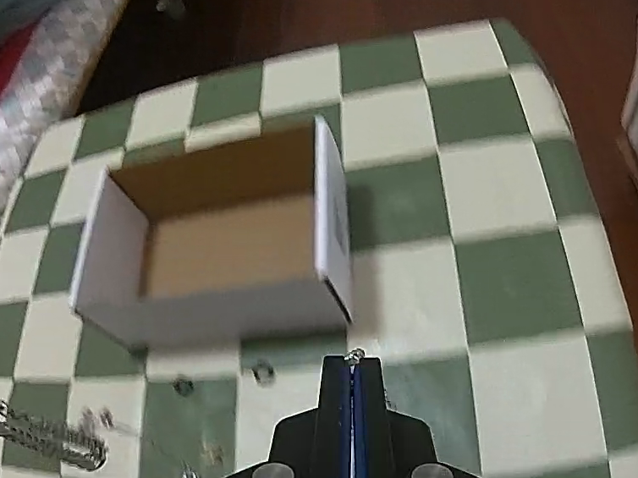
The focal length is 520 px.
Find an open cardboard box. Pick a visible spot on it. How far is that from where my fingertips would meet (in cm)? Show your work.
Where the fingertips would meet: at (354, 381), depth ≈ 12.9 cm
Open cardboard box: at (227, 239), depth ≈ 40.6 cm
Forward = object depth - fingertip depth = 40.6 - 12.9 = 27.7 cm
Right of the fingertips ≈ -9.8 cm
Down from the fingertips ≈ -3.5 cm
Total distance = √(forward² + right² + down²) = √(27.7² + (-9.8)² + (-3.5)²) = 29.6 cm
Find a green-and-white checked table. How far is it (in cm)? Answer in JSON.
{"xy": [488, 305], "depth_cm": 33.2}
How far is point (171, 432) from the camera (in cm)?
33.3
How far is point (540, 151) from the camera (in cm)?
38.5
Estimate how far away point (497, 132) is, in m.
0.403
